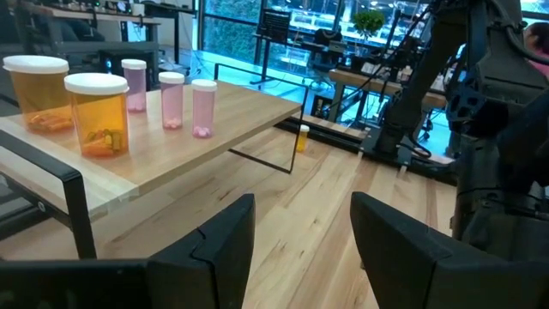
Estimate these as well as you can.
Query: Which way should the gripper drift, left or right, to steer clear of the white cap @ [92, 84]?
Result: right
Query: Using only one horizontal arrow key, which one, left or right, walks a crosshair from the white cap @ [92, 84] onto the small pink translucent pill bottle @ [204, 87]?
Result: right
